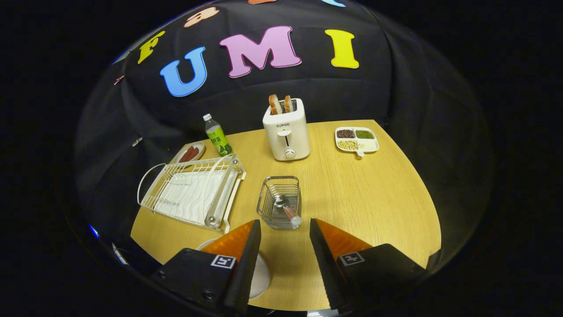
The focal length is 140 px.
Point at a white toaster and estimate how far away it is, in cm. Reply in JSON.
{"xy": [284, 124], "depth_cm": 37.5}
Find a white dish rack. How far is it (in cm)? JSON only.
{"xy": [178, 205], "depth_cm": 38.8}
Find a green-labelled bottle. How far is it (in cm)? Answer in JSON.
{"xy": [213, 130], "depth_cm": 47.0}
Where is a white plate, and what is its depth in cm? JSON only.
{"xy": [198, 144], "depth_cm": 68.2}
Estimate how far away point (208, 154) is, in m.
0.612
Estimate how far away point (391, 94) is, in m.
0.594
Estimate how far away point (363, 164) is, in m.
0.394
